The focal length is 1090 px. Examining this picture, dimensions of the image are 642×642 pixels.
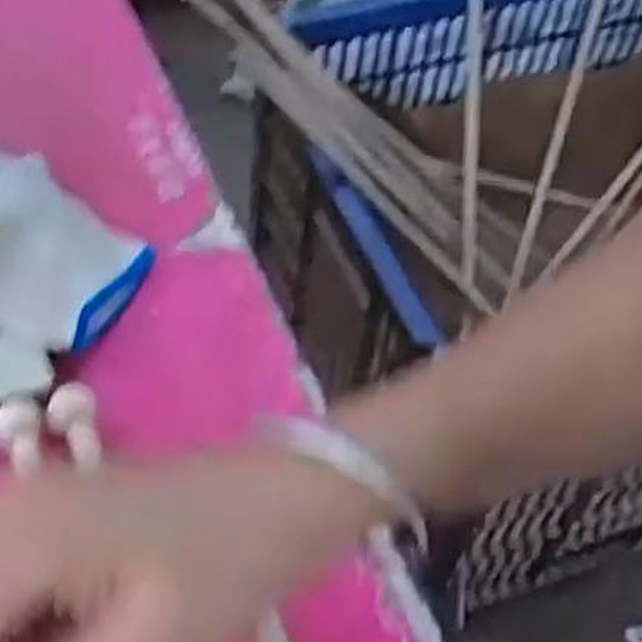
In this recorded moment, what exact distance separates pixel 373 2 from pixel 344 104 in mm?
110

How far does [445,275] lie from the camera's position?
96.4 cm

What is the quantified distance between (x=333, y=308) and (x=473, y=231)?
0.548 feet

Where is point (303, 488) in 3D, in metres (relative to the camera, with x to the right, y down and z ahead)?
(-0.005, 0.049, 0.326)

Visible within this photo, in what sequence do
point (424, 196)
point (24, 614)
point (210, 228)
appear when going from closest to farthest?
point (24, 614)
point (210, 228)
point (424, 196)

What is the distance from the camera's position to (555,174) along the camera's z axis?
120.1cm

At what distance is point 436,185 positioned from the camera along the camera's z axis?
1.098 m

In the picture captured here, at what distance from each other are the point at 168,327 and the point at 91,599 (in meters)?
0.198

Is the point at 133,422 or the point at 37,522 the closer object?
the point at 37,522

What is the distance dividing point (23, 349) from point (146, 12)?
3.588ft

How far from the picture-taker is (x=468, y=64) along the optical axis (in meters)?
1.133

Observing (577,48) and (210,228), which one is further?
(577,48)

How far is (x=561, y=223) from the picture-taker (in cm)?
119.5

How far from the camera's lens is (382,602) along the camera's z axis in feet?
1.359

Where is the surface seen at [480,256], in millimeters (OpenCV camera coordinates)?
(164, -67, 1134)

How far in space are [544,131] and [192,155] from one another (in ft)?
2.571

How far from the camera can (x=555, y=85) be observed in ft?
3.915

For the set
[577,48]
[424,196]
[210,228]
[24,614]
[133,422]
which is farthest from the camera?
[577,48]

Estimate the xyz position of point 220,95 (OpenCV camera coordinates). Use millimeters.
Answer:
(-133, -300, 1425)

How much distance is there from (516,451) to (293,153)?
661mm

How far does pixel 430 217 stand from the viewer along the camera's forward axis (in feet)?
3.491

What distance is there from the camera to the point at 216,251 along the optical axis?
0.508 m

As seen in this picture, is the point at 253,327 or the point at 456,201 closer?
the point at 253,327
